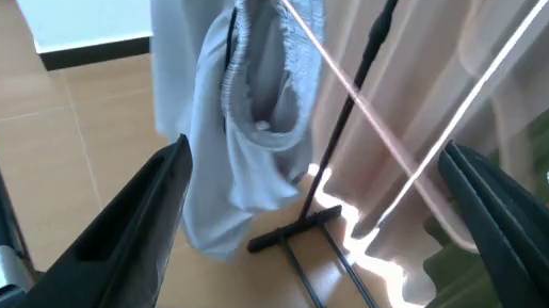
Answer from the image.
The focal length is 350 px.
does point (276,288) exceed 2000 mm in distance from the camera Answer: no
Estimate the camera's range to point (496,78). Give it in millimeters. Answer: 613 mm
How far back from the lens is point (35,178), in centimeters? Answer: 130.2 cm
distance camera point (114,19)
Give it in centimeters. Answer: 171.0 cm
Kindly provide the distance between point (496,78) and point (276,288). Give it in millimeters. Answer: 850 mm
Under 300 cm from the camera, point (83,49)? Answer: yes
